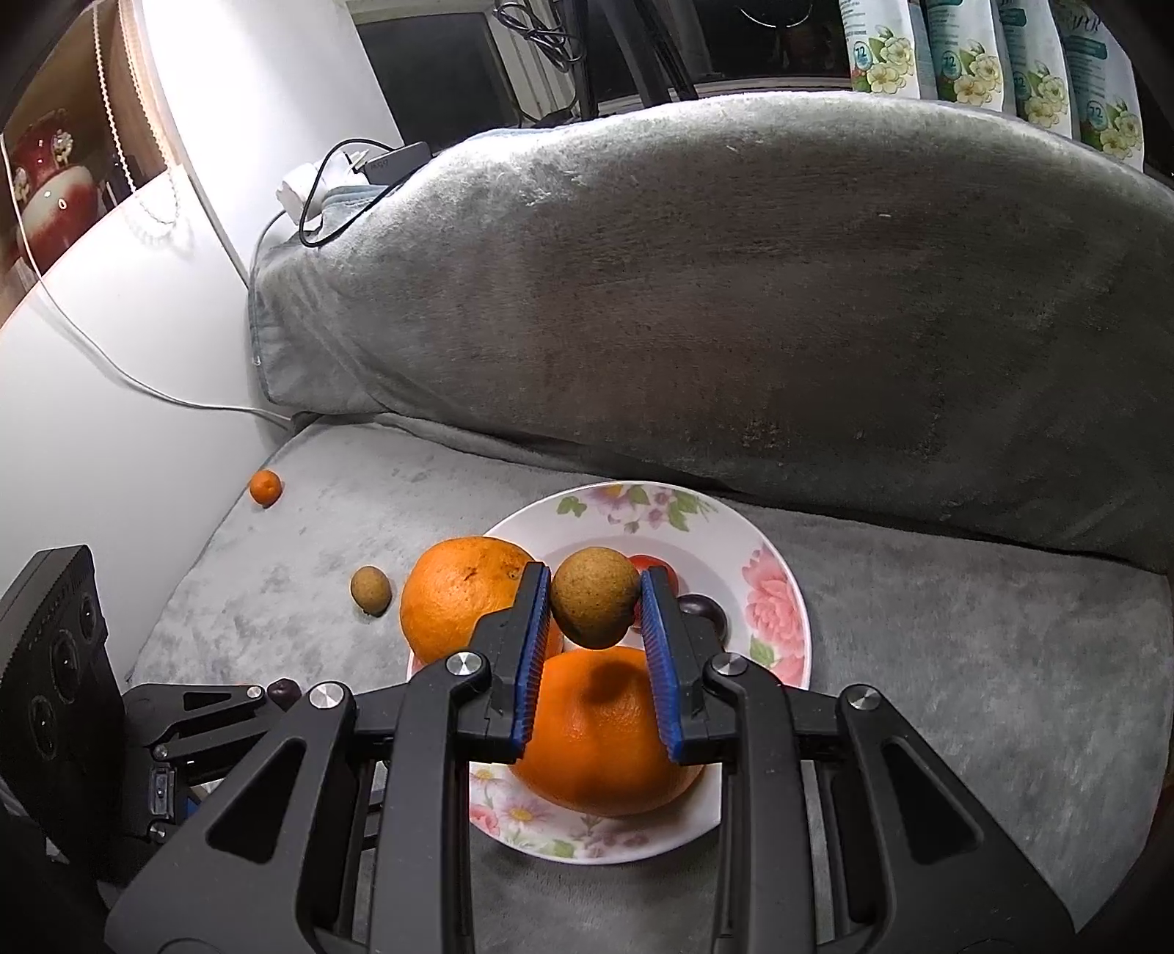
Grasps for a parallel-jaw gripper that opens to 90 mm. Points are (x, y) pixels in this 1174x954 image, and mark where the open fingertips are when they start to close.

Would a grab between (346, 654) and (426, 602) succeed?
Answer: No

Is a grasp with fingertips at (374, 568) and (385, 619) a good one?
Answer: Yes

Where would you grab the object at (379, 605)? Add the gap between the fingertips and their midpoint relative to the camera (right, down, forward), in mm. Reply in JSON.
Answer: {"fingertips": [[354, 622], [398, 565]], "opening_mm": 49, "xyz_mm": [-137, 84, 259]}

